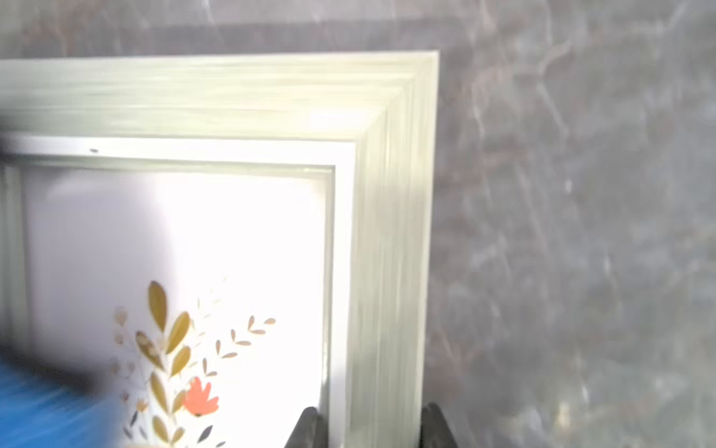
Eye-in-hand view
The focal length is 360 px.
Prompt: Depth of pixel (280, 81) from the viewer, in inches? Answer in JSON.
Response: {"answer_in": 3.3}

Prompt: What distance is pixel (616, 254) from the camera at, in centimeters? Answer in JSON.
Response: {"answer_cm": 8.7}

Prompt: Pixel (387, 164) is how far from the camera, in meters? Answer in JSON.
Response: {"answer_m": 0.082}

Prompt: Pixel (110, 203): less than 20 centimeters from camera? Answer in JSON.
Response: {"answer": true}

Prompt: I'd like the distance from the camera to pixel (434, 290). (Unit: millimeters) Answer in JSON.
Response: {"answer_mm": 97}

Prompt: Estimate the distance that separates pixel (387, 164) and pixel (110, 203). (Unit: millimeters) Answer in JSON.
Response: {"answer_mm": 80}

